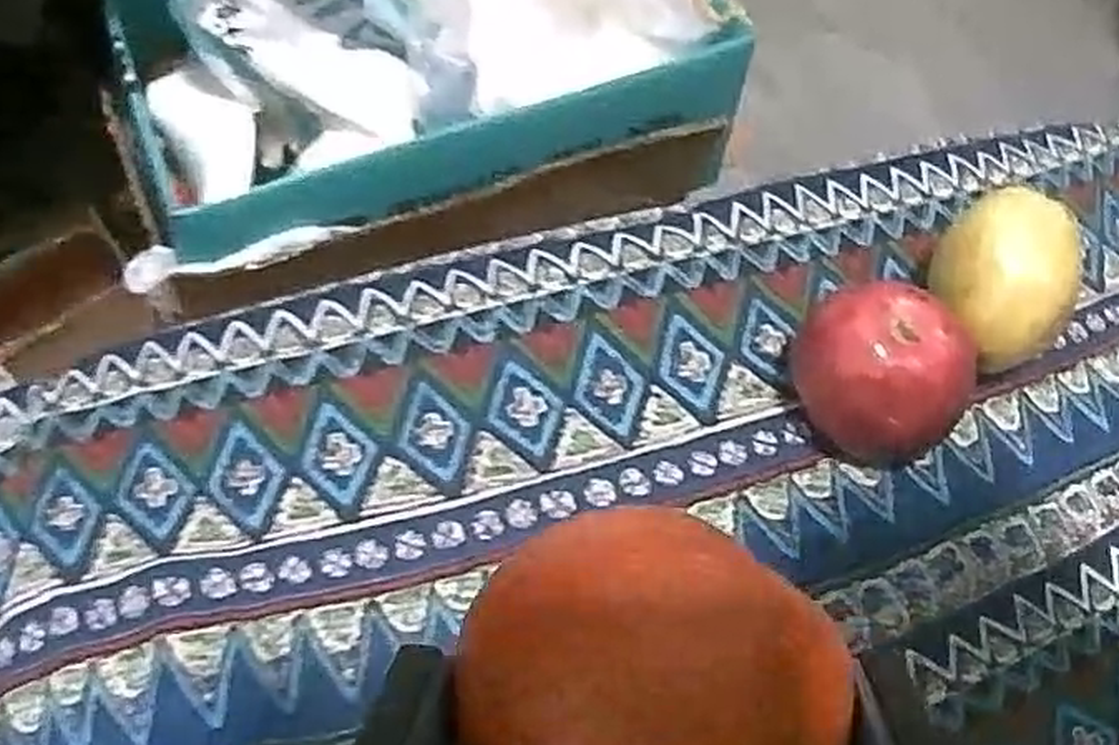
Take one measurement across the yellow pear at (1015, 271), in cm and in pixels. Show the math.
True size ≈ 6.8 cm
Edge pixels: (971, 200), (1057, 339)
Size in the image = sqrt((1057 - 971)^2 + (339 - 200)^2) = 163 px
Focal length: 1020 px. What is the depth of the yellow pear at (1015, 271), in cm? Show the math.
Depth = focal length * true size / size in the image = 1020 * 6.8 / 163 = 42.6 cm
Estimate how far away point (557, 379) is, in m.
0.399
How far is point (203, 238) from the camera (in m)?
0.469
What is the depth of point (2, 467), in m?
0.338
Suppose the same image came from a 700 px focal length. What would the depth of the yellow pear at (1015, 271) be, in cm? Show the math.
Depth = focal length * true size / size in the image = 700 * 6.8 / 163 = 29.2 cm
